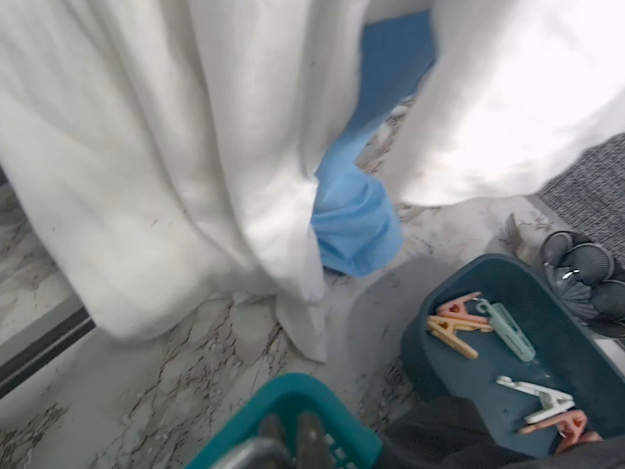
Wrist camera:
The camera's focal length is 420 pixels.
> I want to know how far point column 188, row 251 is from the camera. [m] Round it.
0.36 m
> I want to know how far the dark blue tray at pixel column 577, row 354 is from point column 430, row 176. [m] Round it.
0.39 m
> If I'm looking through this camera, how far away is the dark blue tray at pixel column 577, row 354? [m] Round it.
0.44 m
> Of point column 305, row 11 and point column 592, row 424, which is a longer way from the camera?
Point column 592, row 424
> Kindly provide the distance between point column 83, row 203 and point column 296, row 59. [m] Round it.
0.20 m
> From the camera, how far is point column 86, row 27? [m] Round it.
0.22 m
> Along the viewing direction, how far away is point column 83, row 203? [m] Round it.
0.30 m
> depth of point column 296, row 59
[m] Round it.
0.20 m
